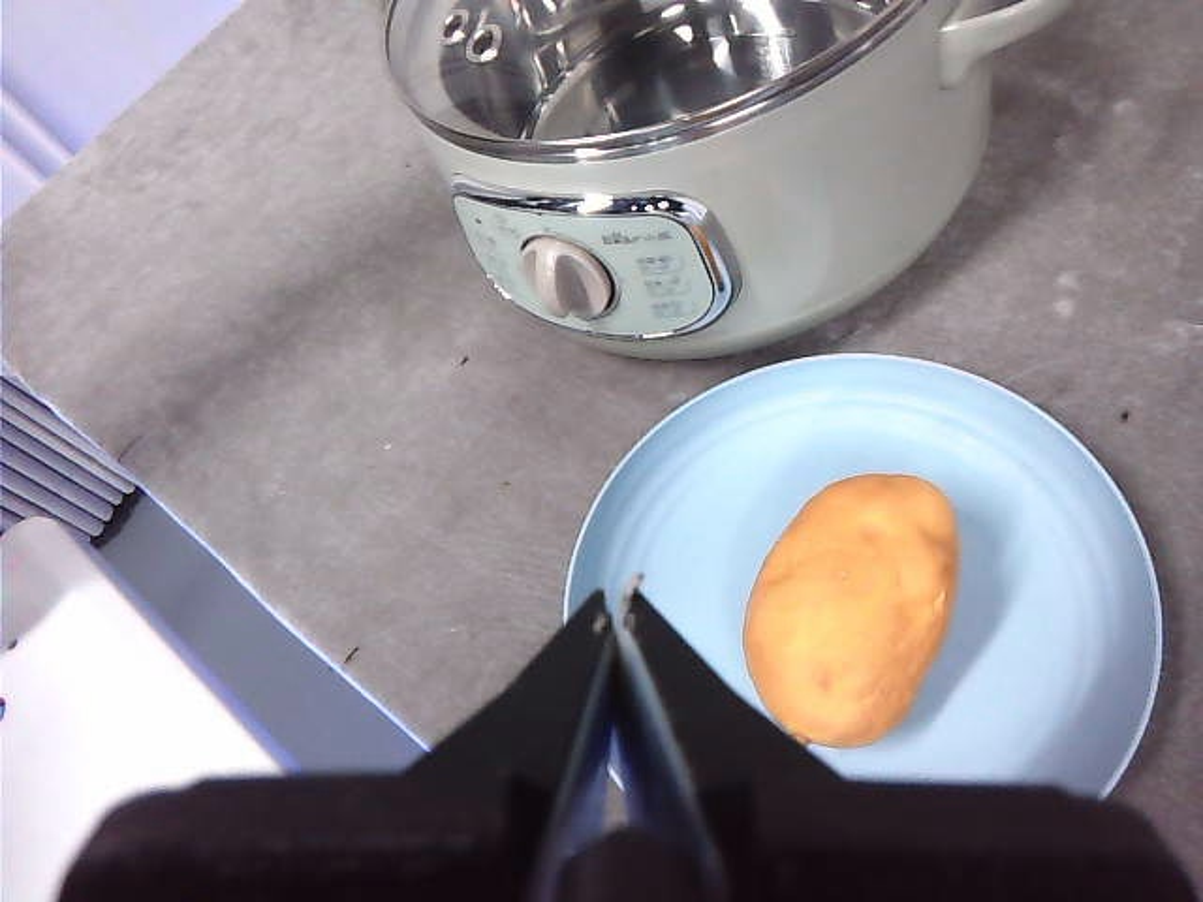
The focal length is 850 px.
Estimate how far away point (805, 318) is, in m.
0.352
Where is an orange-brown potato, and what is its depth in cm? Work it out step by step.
Location: (856, 604)
Endpoints: (764, 562), (939, 648)
Apparent size = √((939 - 764)² + (648 - 562)²) = 195 px
Physical size ≈ 6.0 cm
Distance = focal length × physical size / apparent size = 850 × 6.0 / 195 = 26.2 cm
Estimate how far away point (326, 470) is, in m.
0.436
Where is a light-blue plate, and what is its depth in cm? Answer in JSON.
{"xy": [698, 472], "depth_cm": 35.8}
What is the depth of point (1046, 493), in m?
0.309
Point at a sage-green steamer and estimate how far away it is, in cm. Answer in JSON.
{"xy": [848, 205], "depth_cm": 31.4}
